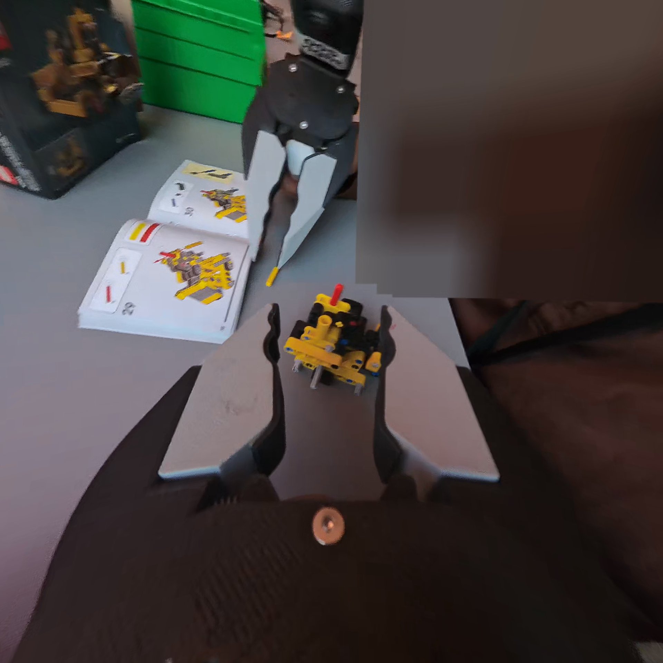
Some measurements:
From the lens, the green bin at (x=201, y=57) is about 34.2 centimetres away.
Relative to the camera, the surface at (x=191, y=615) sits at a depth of 4.0 centimetres.
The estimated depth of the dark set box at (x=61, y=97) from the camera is 22.6 centimetres.
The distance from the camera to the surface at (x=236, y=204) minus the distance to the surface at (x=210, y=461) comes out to 22.6 centimetres.
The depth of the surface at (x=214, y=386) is 8.4 centimetres.
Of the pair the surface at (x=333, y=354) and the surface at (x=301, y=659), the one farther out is the surface at (x=333, y=354).
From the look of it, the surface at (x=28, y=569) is 12.2 centimetres from the camera.
